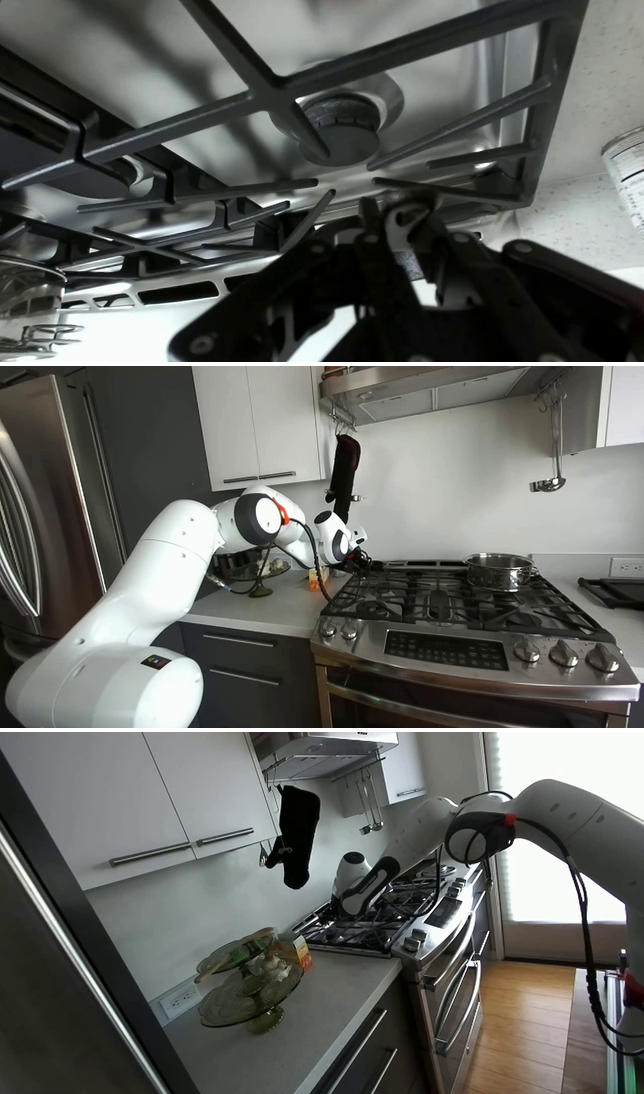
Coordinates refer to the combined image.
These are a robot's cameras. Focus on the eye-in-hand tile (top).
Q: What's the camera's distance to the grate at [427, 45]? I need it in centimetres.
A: 16.5 cm
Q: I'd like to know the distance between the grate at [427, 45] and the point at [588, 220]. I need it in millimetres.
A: 342 mm
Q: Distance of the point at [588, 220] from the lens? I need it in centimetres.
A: 39.3 cm
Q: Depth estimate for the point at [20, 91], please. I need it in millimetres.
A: 200 mm
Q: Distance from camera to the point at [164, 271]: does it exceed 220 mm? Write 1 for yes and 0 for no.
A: 1
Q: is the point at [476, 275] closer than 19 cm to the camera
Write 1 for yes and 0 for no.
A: 1
